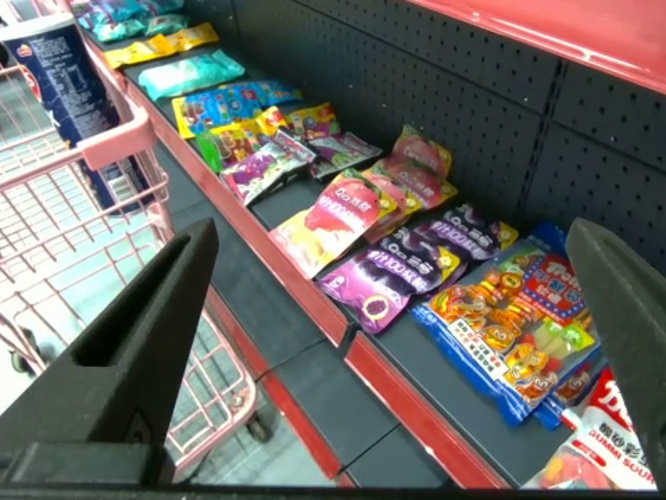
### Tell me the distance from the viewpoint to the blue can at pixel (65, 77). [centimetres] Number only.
44.5

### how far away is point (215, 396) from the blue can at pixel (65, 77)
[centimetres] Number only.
76.3

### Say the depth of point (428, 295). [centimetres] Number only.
55.6

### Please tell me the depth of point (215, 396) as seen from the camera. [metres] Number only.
1.031

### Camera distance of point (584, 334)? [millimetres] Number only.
476

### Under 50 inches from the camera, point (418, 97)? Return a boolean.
true

